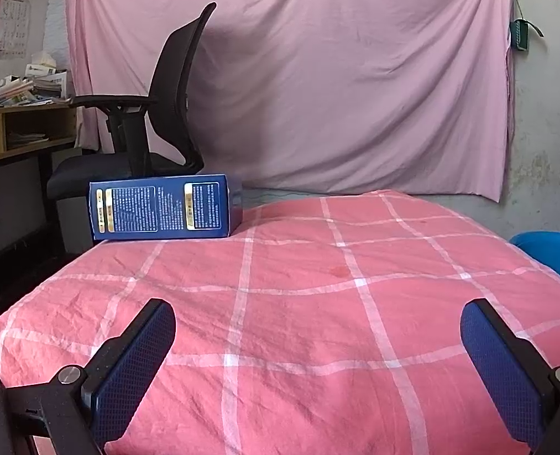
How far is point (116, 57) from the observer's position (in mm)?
1153

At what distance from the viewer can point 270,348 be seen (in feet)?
0.740

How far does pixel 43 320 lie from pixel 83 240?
4.961 feet

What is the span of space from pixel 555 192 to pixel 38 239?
2.595 meters

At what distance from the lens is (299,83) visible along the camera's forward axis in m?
1.195

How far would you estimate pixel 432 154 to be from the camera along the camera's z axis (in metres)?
1.252

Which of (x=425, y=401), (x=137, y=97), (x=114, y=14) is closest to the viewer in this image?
(x=425, y=401)

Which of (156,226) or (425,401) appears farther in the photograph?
(156,226)

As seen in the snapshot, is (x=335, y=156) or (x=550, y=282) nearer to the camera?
(x=550, y=282)

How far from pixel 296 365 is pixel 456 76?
4.386 feet

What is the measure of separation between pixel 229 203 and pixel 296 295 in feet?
0.532

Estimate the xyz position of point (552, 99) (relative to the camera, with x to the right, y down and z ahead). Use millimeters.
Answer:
(1297, -603, 1154)

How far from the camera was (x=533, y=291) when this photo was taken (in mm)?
248

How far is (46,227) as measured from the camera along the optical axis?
142.3 cm

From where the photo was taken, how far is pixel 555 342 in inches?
7.14

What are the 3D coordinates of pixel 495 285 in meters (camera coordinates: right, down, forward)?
(0.200, 0.058, 0.269)

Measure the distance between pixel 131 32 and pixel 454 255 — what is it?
1387 millimetres

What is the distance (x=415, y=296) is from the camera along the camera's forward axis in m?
0.270

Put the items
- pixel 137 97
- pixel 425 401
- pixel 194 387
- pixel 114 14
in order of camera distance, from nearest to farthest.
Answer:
pixel 425 401 < pixel 194 387 < pixel 137 97 < pixel 114 14

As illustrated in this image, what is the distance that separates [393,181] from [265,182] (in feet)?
1.687

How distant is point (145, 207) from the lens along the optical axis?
0.401 m

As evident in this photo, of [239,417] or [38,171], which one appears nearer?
[239,417]

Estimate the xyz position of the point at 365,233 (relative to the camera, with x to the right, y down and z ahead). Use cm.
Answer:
(10.9, 0.8, 42.7)
